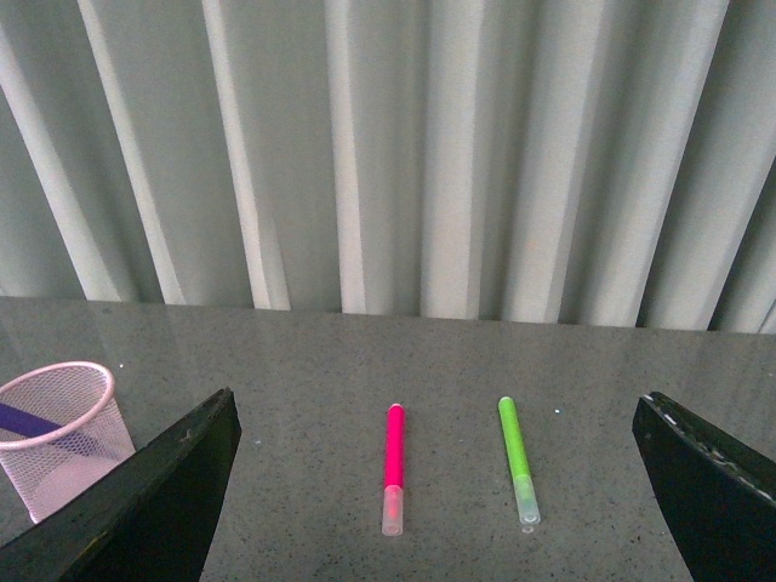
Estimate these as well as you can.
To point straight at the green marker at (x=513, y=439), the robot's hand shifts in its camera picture down.
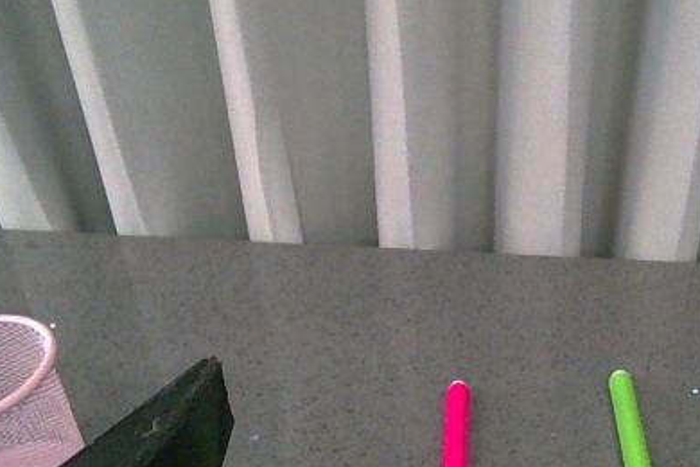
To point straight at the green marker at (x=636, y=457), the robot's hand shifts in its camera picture down.
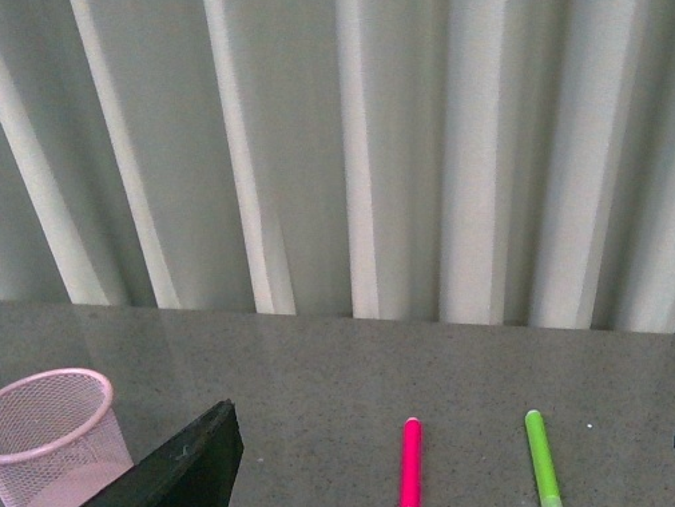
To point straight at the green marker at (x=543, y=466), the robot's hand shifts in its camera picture down.
